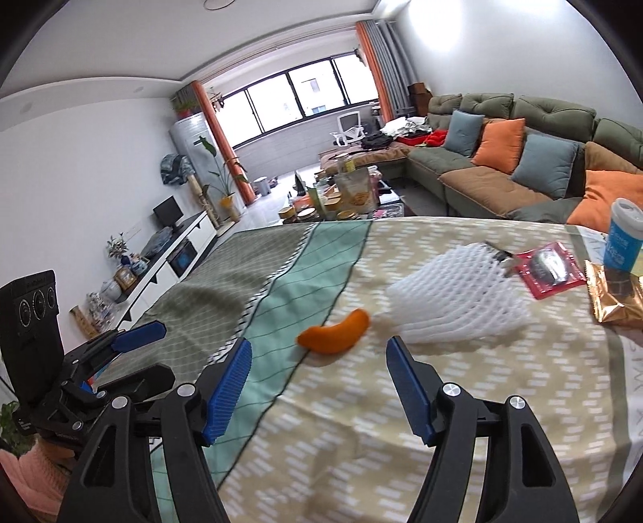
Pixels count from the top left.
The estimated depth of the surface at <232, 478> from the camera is 0.4 feet.
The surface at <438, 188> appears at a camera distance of 4.7 feet.
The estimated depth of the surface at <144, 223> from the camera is 6.6 feet.
